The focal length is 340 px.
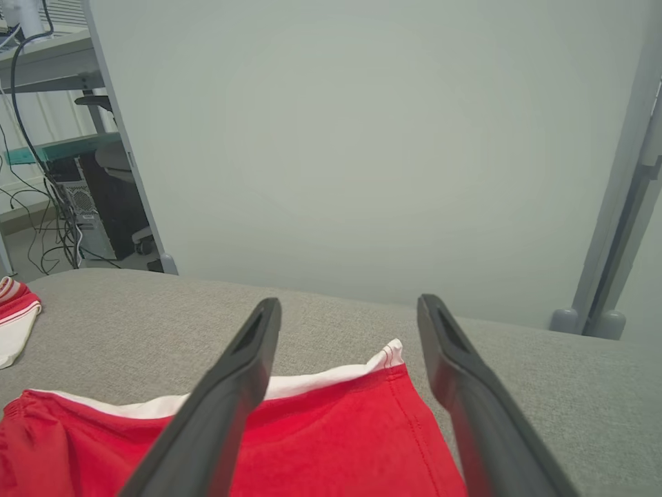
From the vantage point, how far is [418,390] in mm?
275

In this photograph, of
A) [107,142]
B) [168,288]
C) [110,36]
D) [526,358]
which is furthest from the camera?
[107,142]

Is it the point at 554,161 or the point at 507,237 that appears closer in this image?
the point at 554,161

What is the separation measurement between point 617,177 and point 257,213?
0.64m

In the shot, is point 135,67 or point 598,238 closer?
point 598,238

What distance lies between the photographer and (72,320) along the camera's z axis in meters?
0.41

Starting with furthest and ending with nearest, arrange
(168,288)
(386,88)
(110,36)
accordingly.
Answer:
1. (110,36)
2. (386,88)
3. (168,288)

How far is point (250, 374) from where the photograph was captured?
0.08 meters

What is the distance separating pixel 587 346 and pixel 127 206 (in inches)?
63.58

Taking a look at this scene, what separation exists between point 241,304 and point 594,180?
530mm

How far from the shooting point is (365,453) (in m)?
0.22

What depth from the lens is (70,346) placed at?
1.182ft

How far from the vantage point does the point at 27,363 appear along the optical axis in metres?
0.34

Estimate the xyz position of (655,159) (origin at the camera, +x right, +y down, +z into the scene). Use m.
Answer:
(0.453, -0.124, 0.449)

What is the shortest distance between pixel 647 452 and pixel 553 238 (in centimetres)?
38.5

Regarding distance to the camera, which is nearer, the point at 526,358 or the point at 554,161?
the point at 526,358

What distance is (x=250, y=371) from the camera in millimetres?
81

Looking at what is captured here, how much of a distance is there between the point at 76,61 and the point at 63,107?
4.775ft

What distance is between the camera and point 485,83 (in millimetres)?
491

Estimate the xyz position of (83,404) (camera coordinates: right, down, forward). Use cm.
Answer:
(-17.5, 11.0, 24.5)

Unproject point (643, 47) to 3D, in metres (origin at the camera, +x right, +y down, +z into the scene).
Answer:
(0.400, -0.257, 0.407)

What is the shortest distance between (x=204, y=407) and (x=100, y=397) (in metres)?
0.29

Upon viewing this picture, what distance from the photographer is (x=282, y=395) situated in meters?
0.26
